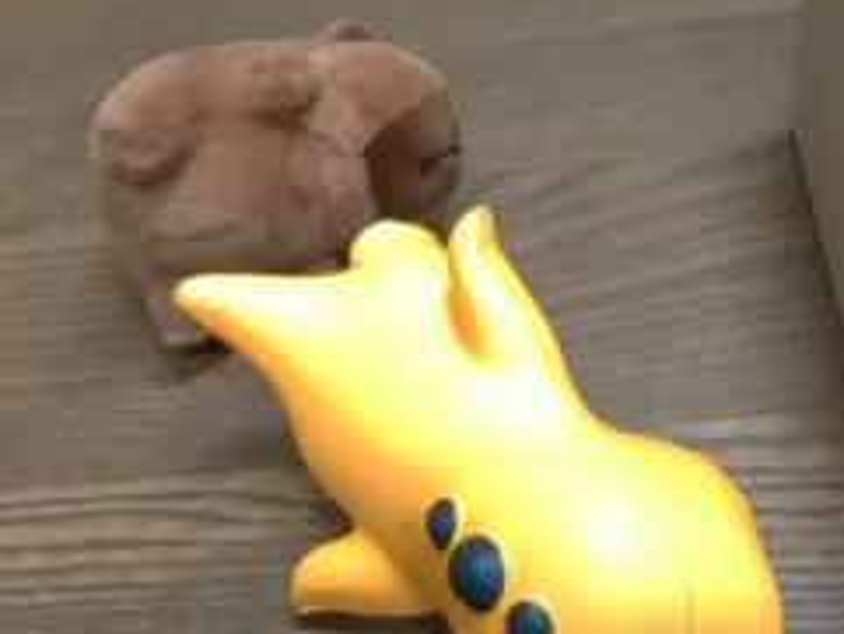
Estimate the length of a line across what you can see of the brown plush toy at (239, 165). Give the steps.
Real size ≈ 10.5 cm
Opposite edges: (110, 239), (421, 63)
Size in pixels = √((421 − 110)² + (239 − 63)²) = 357 px
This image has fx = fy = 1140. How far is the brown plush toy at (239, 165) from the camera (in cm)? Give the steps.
Depth = focal length × real size ÷ size in pixels = 1140 × 10.5 ÷ 357 = 33.5 cm
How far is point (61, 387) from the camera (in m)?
0.346
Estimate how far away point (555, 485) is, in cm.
21.2
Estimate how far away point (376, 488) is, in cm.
24.5
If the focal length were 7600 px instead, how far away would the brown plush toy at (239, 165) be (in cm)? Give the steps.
Depth = focal length × real size ÷ size in pixels = 7600 × 10.5 ÷ 357 = 223.5 cm
